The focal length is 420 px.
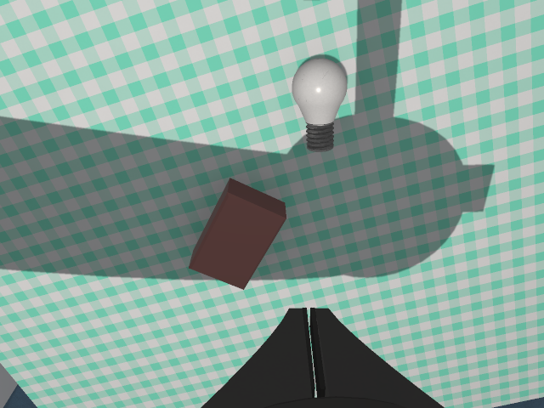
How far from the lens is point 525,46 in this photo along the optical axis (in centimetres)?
20.5

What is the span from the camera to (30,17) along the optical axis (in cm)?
19.5

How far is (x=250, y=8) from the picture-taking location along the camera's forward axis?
19.5 centimetres

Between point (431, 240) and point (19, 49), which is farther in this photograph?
point (431, 240)

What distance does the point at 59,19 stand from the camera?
196mm

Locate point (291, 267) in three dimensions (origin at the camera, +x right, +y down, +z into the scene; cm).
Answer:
(1.2, 3.9, 26.1)

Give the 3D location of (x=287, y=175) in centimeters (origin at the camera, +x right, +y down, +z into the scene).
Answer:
(0.9, -1.6, 23.3)

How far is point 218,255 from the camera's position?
23.0 centimetres

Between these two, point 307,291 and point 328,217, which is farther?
point 307,291

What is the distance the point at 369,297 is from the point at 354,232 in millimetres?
51

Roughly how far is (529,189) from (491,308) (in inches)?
3.40

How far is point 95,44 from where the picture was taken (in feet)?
0.658

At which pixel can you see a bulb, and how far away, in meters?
(320, 99), 0.189 meters

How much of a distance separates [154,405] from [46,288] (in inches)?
4.82

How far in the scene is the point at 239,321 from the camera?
280 millimetres

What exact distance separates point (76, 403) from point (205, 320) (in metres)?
0.128

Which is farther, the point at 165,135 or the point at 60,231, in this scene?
the point at 60,231

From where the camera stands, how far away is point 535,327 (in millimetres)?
287

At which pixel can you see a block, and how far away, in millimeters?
[238, 234], 225 millimeters
